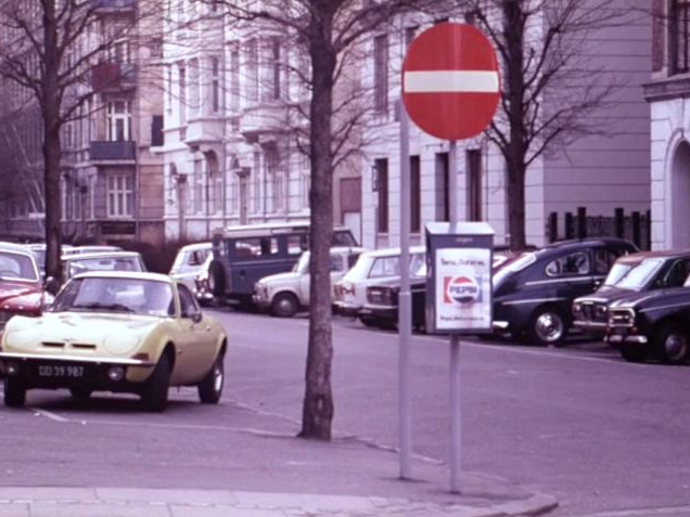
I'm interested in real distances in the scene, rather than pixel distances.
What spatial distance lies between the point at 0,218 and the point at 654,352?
5395 cm

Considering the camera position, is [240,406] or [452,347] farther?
[240,406]

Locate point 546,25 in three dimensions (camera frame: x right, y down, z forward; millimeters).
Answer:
(4848, -5619, 44281)

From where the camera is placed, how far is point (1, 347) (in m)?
18.9

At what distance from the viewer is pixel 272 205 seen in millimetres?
68000

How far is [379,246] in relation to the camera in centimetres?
5975

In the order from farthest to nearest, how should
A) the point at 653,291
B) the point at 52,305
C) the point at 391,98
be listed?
the point at 391,98
the point at 653,291
the point at 52,305

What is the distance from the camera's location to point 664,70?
43.2 m

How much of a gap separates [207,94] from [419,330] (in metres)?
33.7

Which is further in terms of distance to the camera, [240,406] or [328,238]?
[240,406]

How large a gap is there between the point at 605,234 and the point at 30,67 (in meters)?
17.9

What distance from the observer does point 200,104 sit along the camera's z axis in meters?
62.0

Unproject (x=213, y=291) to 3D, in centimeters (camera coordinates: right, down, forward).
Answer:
(-366, 90, 5106)

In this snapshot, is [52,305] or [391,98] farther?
[391,98]

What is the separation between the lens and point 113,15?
30.5 metres

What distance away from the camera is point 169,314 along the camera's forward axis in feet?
64.8

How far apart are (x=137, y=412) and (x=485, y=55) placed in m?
7.65

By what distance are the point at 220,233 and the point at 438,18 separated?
3294 centimetres

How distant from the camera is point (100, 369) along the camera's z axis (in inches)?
719

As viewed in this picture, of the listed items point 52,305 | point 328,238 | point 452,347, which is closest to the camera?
point 452,347

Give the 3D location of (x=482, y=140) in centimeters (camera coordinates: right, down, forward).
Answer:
(358, -309, 4800)

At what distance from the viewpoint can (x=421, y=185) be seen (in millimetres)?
56094

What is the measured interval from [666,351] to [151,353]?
12327mm
